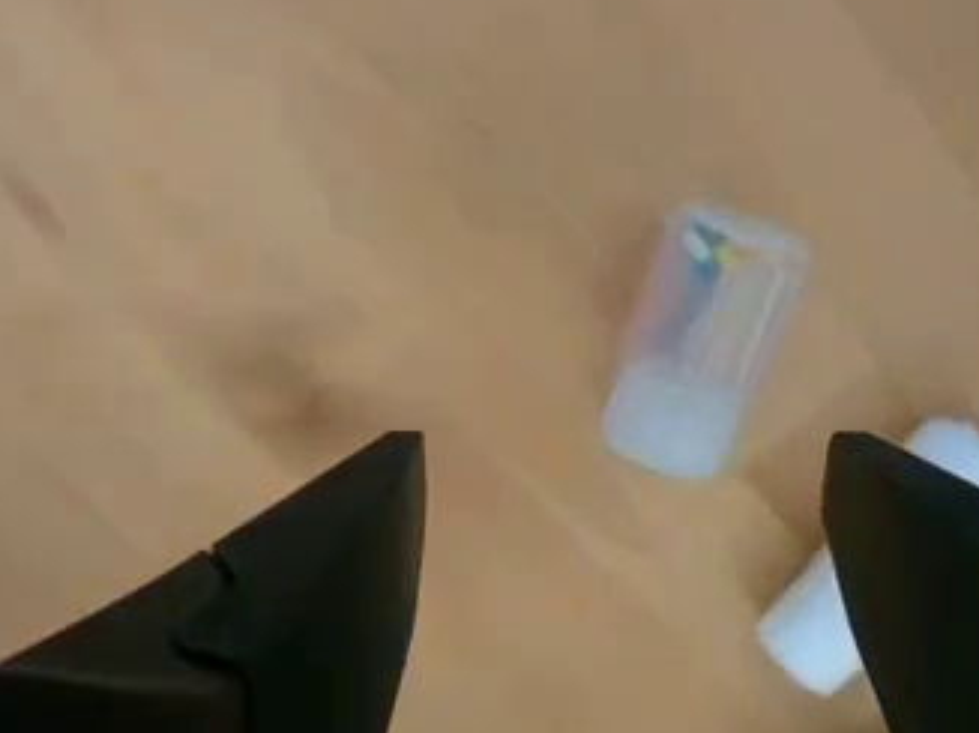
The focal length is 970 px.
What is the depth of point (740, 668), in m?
0.280
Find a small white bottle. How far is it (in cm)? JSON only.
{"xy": [726, 270], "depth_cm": 24.8}
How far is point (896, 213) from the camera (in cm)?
24.7
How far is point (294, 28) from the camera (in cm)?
23.3
